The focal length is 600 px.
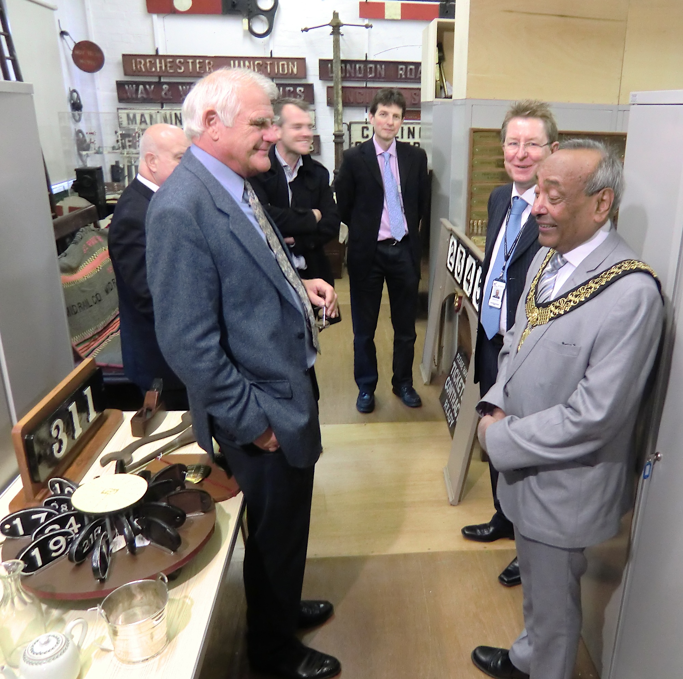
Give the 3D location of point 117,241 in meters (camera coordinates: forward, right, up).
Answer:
(2.28, -0.86, 0.38)

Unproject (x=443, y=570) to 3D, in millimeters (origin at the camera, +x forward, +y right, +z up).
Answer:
(2514, 432, -977)

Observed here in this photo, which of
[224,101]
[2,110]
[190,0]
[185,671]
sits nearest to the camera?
[185,671]

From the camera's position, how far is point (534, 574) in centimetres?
168

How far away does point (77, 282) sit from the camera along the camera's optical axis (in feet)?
13.1

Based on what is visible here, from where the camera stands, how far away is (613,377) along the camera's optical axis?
1.38 m

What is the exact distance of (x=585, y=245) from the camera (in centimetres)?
150

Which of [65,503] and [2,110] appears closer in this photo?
[65,503]

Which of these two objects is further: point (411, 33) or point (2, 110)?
point (411, 33)

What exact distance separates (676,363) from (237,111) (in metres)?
1.27

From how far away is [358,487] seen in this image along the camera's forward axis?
3109 mm

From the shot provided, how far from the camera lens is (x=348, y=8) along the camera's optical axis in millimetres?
7328

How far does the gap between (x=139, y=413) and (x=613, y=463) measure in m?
1.45

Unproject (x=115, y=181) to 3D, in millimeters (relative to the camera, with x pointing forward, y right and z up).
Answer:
(6836, -2590, 1811)

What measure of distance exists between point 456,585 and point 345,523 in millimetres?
622

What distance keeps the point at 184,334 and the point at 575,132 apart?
273cm

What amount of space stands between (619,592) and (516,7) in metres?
2.81

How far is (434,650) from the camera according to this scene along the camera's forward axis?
2.13 meters

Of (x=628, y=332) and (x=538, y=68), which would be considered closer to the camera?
(x=628, y=332)

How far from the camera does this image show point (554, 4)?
3105 millimetres

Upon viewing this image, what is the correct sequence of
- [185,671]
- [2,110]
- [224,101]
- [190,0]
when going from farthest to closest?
1. [190,0]
2. [2,110]
3. [224,101]
4. [185,671]

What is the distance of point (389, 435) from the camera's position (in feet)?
11.9

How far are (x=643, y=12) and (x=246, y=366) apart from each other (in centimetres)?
308
